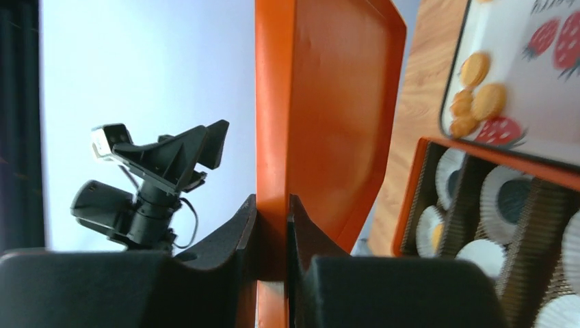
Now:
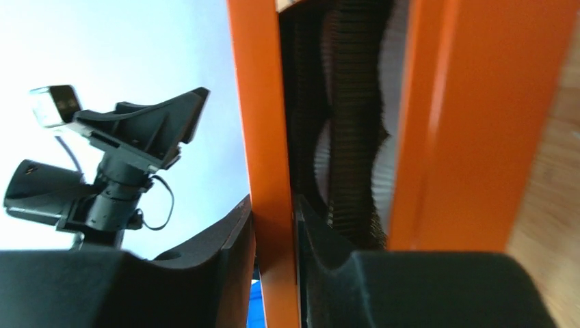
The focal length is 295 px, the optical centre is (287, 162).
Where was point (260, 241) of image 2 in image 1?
moved
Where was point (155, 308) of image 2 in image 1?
on the gripper
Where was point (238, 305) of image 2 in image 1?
on the gripper
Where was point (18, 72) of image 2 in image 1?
[188, 115]
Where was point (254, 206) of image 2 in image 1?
on the gripper
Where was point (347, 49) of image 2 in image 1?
[542, 215]
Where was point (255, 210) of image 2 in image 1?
on the gripper
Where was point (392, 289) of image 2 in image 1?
on the gripper
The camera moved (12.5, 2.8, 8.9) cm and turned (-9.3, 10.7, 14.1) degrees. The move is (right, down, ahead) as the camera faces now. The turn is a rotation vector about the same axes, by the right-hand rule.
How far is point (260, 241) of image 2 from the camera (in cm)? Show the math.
Match in image 1: it moved, so can't triangulate
Estimated depth ≈ 11.8 cm
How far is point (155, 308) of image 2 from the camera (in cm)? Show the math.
Match in image 1: it moves with the camera, so can't triangulate
Estimated depth ≈ 4.7 cm
